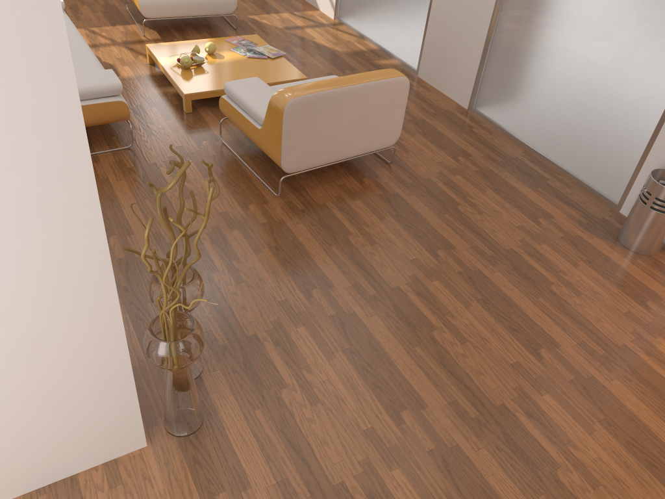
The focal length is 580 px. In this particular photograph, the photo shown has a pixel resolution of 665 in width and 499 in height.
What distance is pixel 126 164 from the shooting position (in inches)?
143

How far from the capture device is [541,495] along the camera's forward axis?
7.08 ft

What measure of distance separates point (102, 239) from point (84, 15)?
496 cm

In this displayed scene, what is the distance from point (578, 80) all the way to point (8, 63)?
3550 mm

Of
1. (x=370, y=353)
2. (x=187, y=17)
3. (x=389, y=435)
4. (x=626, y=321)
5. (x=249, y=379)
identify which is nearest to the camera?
(x=389, y=435)

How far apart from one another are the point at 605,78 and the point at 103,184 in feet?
10.4

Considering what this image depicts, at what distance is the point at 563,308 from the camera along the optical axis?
298cm

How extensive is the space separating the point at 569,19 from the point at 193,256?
2.83m

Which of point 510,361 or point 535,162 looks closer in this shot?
point 510,361

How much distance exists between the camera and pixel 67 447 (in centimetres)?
195

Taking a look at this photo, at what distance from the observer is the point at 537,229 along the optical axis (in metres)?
3.50

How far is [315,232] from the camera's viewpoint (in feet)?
10.7

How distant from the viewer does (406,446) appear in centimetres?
226

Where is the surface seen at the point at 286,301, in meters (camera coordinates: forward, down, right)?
(2.82, 0.26, -0.22)

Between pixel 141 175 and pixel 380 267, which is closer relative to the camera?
pixel 380 267

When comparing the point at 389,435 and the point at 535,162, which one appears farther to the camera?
the point at 535,162

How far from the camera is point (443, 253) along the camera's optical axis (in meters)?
3.23

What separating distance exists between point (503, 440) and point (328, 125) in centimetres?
195

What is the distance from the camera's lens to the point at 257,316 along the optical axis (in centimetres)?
273

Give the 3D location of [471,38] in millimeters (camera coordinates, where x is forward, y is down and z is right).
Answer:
(4511, -1656, 1086)

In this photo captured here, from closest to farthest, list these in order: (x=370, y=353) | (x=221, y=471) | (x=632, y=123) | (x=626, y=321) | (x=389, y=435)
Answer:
(x=221, y=471)
(x=389, y=435)
(x=370, y=353)
(x=626, y=321)
(x=632, y=123)

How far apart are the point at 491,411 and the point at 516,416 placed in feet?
0.35

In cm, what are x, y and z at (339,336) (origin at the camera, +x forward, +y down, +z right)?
(268, 40, 3)
